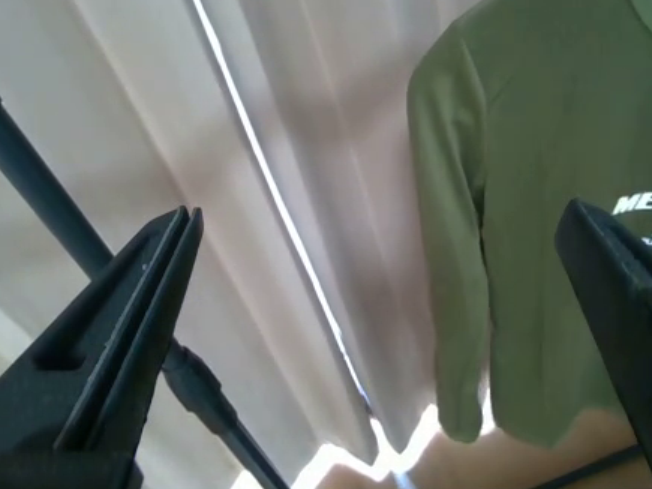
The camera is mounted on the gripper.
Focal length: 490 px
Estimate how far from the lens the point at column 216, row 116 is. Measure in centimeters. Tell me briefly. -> Estimated at 50.2 centimetres.
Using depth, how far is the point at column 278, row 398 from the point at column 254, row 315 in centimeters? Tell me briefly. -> About 21.5 centimetres.
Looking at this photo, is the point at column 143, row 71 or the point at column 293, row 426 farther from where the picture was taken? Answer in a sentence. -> The farther one is the point at column 293, row 426.
